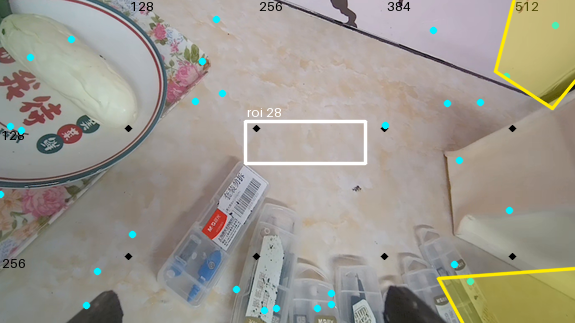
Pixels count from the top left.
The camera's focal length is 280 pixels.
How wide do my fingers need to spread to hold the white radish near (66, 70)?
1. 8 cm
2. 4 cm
2

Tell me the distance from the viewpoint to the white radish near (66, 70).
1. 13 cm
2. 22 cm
2

